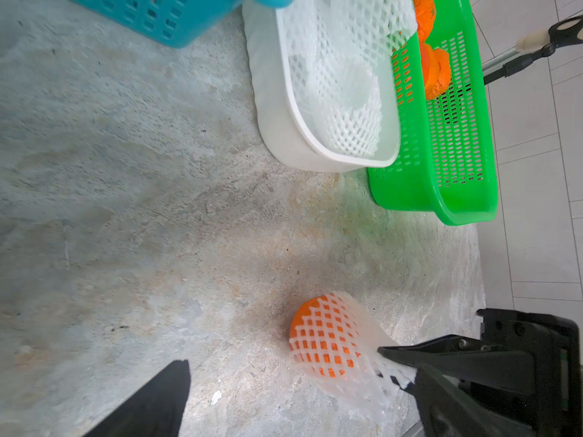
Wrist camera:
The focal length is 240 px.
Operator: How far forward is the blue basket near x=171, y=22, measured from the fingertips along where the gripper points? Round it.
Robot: Roughly 13 centimetres ahead of the tips.
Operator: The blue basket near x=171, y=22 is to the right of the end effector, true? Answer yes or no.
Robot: No.
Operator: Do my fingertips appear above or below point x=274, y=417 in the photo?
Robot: The fingertips appear above point x=274, y=417 in the photo.
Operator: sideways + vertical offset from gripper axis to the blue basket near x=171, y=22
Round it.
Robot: Move 8 centimetres left and 13 centimetres up.
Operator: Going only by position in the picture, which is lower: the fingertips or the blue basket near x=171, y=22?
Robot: In the picture, the fingertips appear lower than the blue basket near x=171, y=22.
